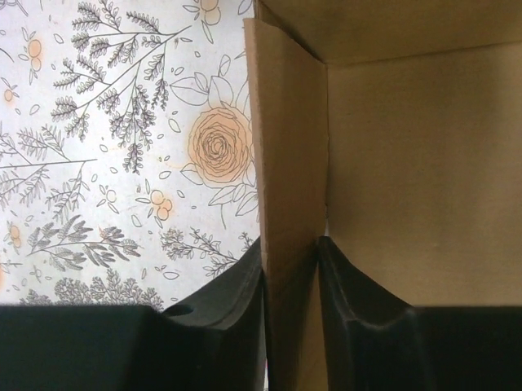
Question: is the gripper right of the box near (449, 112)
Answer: no

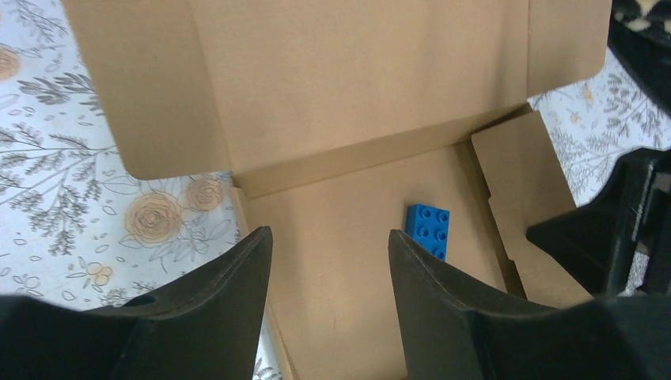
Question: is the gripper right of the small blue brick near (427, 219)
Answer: no

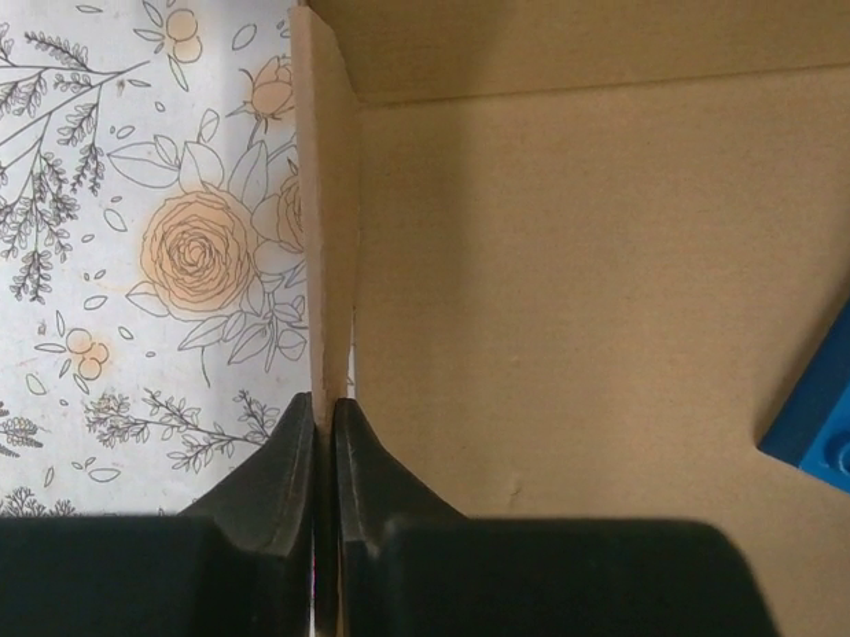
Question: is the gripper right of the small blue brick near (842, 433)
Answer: no

